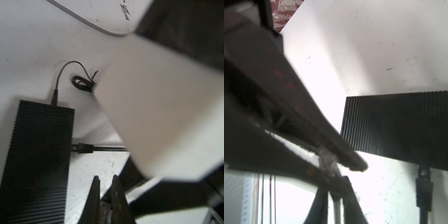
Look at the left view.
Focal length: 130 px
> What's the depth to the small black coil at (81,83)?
Its depth is about 215 mm.
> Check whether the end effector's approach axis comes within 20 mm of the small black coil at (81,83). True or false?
false
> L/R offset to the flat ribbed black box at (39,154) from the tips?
My estimate is 73 mm to the left.
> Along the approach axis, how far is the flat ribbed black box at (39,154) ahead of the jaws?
That'd be 44 mm.
